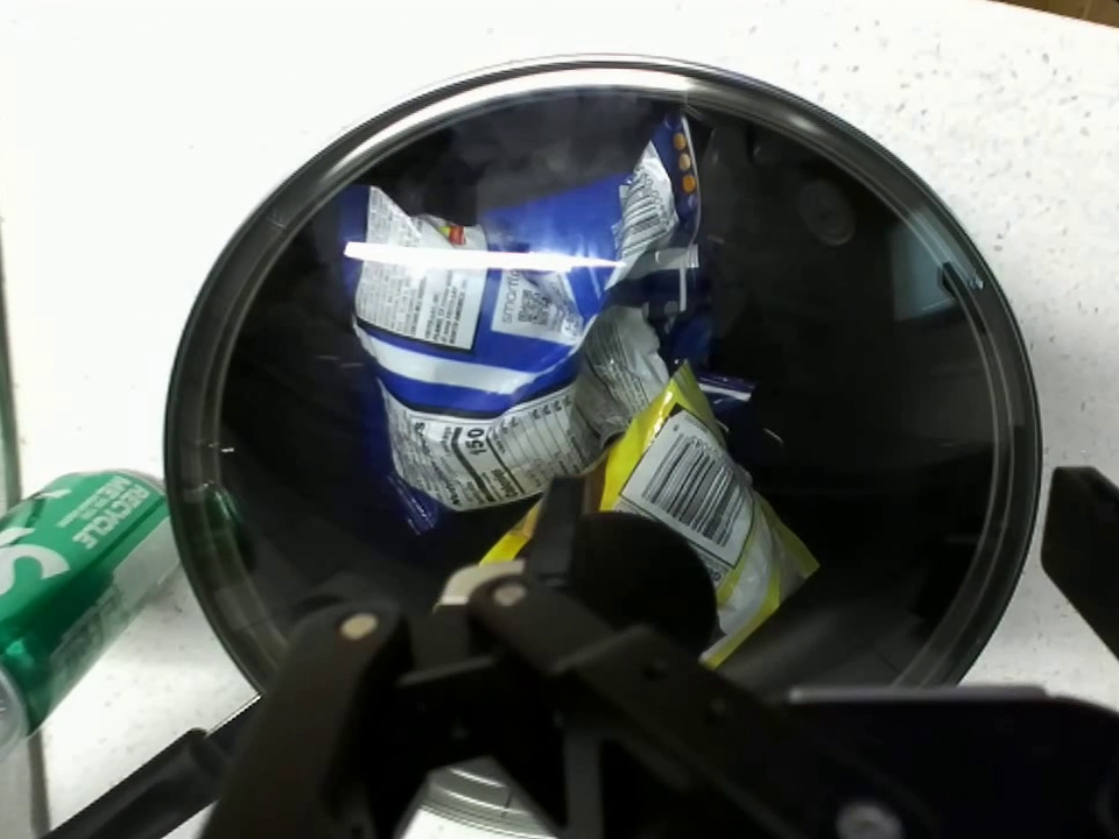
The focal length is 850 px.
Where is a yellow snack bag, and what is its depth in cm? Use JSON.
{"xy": [668, 476], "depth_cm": 26.3}
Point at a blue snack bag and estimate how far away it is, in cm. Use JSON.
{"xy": [518, 368], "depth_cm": 27.0}
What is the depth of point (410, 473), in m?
0.289
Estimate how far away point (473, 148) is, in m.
0.269
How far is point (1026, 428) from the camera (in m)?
0.277
